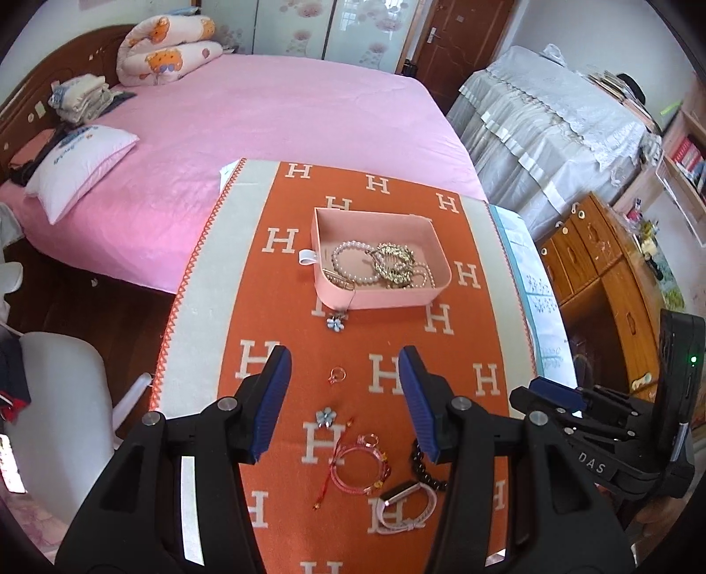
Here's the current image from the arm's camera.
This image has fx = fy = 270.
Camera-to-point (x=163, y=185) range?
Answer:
Estimated at 565 millimetres.
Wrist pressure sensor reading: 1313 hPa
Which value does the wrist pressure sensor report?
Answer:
1313 hPa
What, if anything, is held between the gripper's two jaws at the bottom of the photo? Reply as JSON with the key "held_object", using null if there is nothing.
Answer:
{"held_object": null}
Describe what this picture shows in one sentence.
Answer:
An open gripper is above a patterned cloth with bracelets, small jewellery pieces and a pink tray of jewellery, with a pink bed and wooden furniture behind.
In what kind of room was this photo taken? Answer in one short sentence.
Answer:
It was taken in a bedroom.
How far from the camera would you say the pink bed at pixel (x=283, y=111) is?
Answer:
It's 878 millimetres away.
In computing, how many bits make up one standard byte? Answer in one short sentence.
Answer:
A standard byte is made up of eight bits.
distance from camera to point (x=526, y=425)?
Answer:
It's roughly 62 millimetres from the lens.
